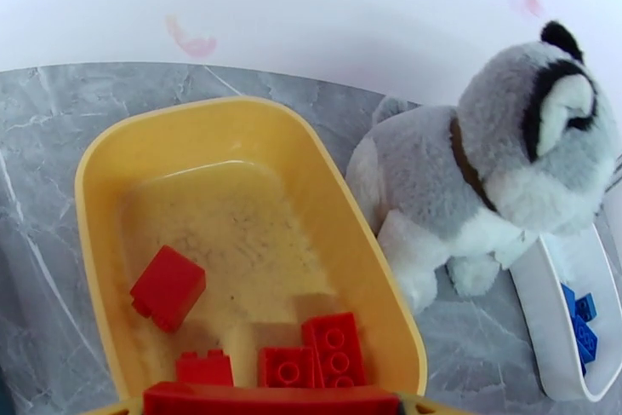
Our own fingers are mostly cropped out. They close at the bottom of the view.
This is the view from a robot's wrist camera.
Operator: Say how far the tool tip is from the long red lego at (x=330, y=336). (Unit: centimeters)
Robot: About 13.8 centimetres.
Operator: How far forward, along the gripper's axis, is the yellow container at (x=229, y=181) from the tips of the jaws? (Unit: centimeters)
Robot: About 21.3 centimetres.
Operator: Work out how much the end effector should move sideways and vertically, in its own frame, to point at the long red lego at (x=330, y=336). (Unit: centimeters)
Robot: Right 3.5 centimetres, down 7.4 centimetres.
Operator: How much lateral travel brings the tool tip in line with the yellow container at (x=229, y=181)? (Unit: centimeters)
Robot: Left 3.6 centimetres.
